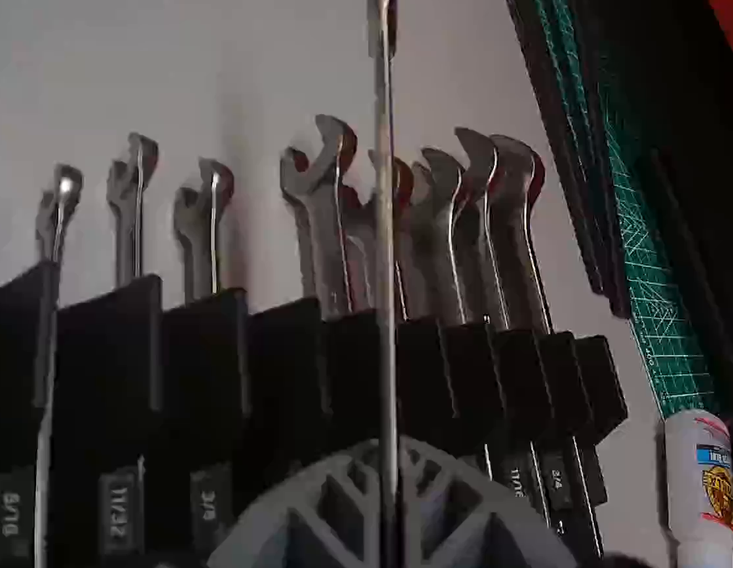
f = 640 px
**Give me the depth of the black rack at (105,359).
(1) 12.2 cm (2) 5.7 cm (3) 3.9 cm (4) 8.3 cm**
(1)

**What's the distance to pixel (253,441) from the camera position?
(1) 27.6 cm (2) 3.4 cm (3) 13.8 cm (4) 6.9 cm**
(3)

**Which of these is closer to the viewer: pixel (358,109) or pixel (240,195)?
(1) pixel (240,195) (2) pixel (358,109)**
(1)

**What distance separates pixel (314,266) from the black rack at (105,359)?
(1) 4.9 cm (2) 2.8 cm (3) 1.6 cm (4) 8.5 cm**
(4)

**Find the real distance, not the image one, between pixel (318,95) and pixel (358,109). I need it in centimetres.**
1.8 cm

